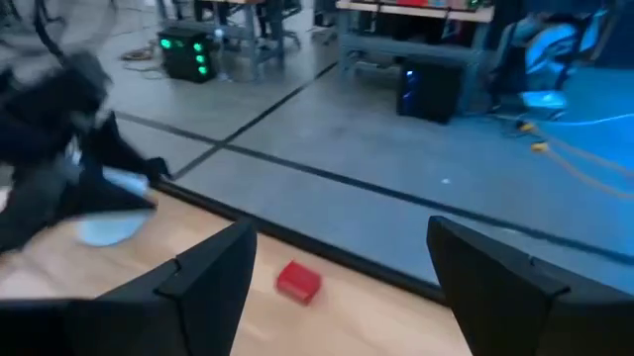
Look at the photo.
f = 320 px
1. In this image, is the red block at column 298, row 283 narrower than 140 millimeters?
Yes
